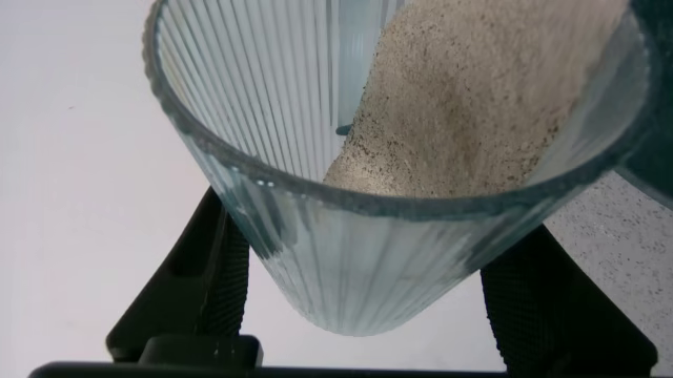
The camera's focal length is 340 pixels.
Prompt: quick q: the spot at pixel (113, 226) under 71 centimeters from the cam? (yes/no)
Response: Yes

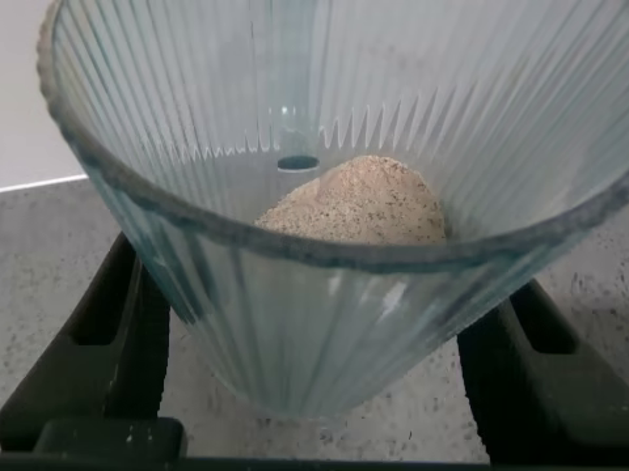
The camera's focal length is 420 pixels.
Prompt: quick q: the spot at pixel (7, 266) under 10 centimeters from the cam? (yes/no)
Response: No

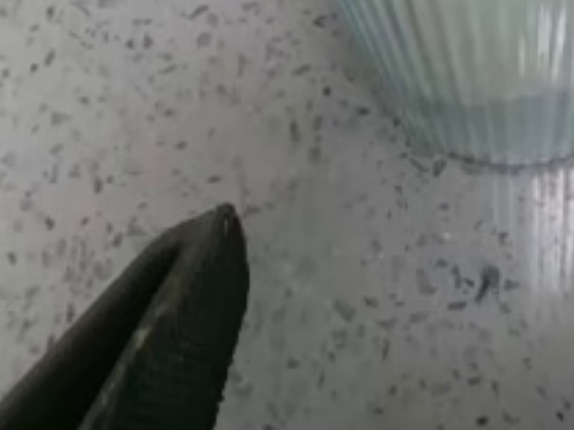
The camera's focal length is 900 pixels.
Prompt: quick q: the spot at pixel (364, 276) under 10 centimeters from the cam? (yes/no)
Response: No

